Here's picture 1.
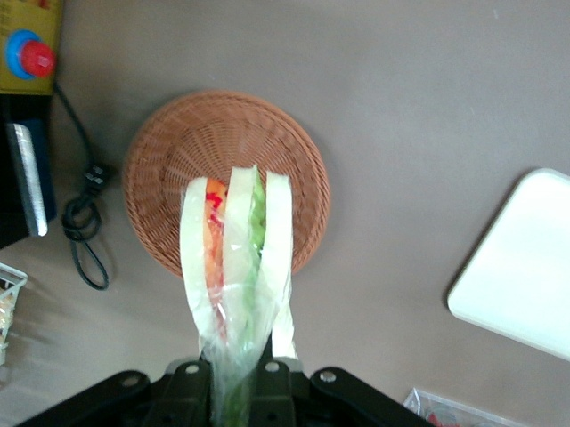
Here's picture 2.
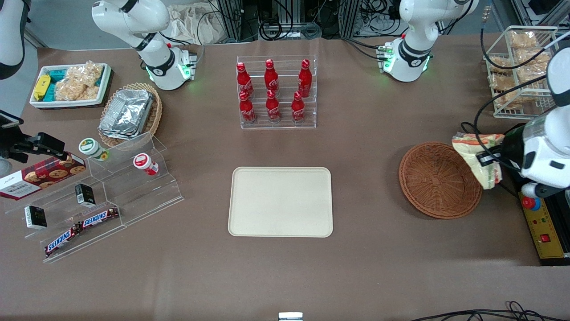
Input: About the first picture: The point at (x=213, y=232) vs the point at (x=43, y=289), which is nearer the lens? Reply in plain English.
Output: Of the point at (x=213, y=232) and the point at (x=43, y=289), the shallower in depth is the point at (x=213, y=232).
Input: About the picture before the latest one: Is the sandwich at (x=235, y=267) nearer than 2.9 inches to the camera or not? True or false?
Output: False.
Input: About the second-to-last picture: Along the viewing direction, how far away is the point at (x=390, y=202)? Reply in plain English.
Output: The range from the camera to the point at (x=390, y=202) is 21.1 inches.
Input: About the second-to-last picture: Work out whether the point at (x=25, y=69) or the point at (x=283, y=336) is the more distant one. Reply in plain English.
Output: Seen from the camera, of the point at (x=25, y=69) and the point at (x=283, y=336) the further one is the point at (x=25, y=69).
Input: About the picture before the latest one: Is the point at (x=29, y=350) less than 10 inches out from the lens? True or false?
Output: False.
